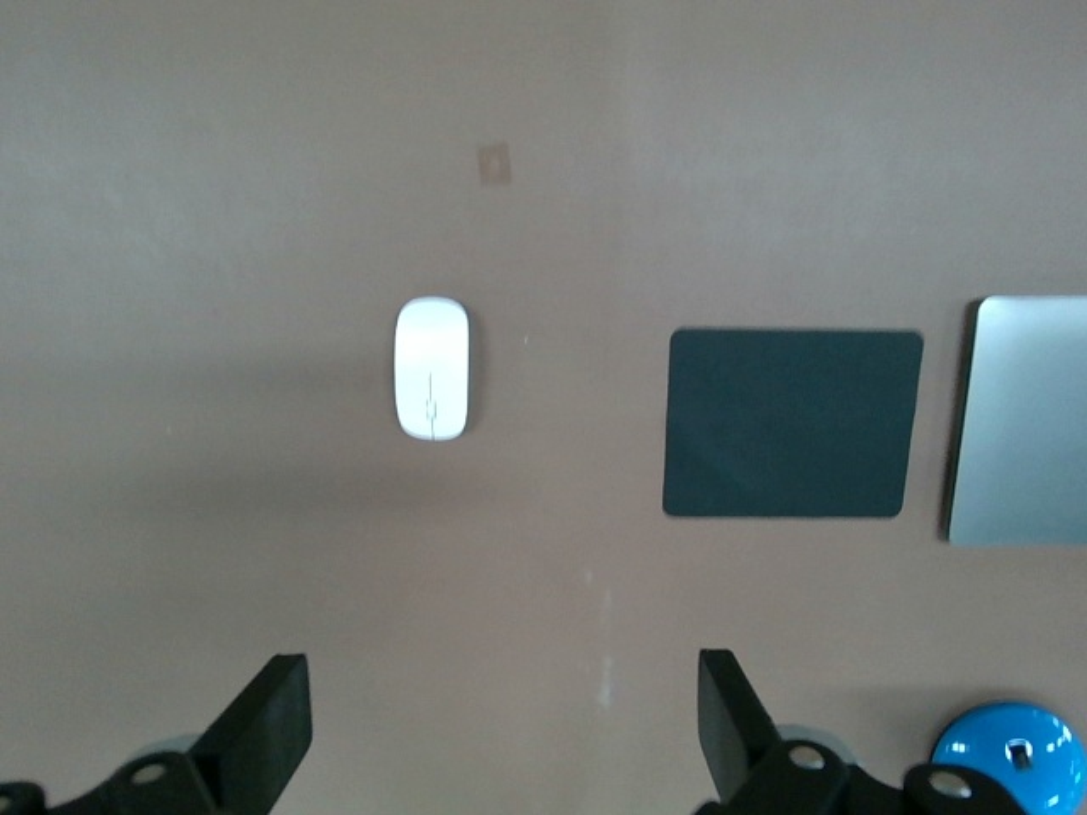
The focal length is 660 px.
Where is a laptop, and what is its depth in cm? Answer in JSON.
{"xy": [1018, 421], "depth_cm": 54.0}
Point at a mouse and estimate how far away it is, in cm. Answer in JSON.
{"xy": [432, 369], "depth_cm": 52.1}
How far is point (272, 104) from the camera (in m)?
0.482
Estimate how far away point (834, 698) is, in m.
0.608
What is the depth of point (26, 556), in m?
0.572
